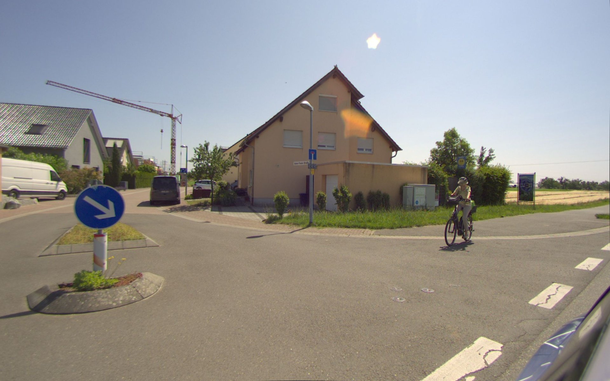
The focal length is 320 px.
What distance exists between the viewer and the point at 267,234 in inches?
407

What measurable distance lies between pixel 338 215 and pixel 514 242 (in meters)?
6.39

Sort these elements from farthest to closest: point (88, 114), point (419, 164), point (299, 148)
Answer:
point (88, 114) > point (299, 148) > point (419, 164)

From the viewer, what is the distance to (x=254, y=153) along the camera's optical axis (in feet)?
72.9

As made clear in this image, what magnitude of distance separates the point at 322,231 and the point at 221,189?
1350 cm

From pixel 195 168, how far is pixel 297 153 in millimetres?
7072

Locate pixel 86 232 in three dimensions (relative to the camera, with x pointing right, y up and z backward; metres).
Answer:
(-5.84, -1.19, -8.59)

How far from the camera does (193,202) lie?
23400 millimetres

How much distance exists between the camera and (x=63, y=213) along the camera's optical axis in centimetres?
1590

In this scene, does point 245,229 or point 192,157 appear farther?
point 192,157

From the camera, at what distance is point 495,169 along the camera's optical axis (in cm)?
2441

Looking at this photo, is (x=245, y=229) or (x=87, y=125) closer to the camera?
(x=245, y=229)

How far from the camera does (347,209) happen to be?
15526mm

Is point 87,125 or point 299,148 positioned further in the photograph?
point 87,125

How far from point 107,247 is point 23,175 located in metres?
17.7

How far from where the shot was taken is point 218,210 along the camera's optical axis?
19.2 metres

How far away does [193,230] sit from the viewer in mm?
11248

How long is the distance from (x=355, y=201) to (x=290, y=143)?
8.21 m

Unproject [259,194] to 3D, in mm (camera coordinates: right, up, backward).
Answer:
(-2914, -484, -22127)

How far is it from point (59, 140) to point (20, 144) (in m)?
2.90

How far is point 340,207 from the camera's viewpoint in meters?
15.4

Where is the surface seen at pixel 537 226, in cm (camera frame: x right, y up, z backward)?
(883, -143, -1177)

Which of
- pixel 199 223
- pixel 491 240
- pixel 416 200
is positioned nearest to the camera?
pixel 491 240
